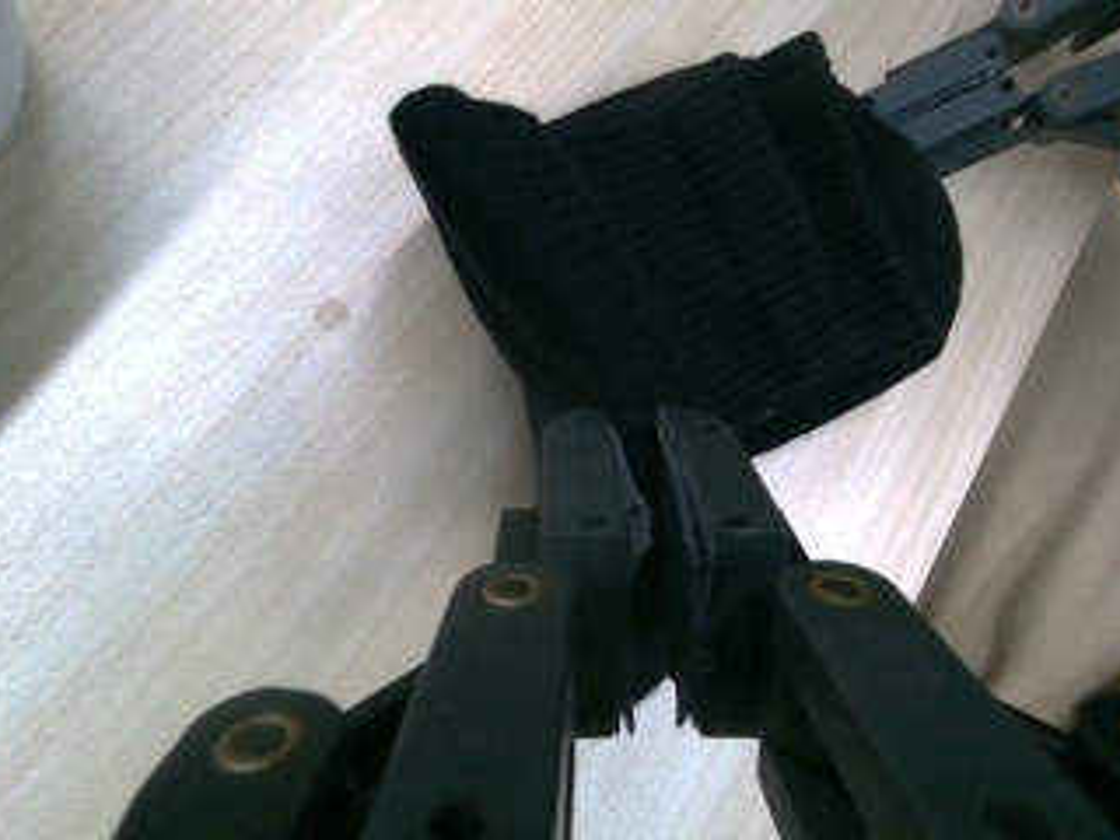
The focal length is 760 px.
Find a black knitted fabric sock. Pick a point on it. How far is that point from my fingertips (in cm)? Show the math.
Where the fingertips would meet: pixel (625, 463), depth ≈ 11.2 cm
Black knitted fabric sock: pixel (698, 232), depth ≈ 14.4 cm
Forward = object depth - fingertip depth = 14.4 - 11.2 = 3.2 cm
Right of the fingertips ≈ 1.7 cm
Down from the fingertips ≈ -4.2 cm
Straight-line distance = √(forward² + right² + down²) = √(3.2² + 1.7² + (-4.2)²) = 5.5 cm
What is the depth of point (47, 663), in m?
0.123
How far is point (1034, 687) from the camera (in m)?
0.301
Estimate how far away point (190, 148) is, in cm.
14.1
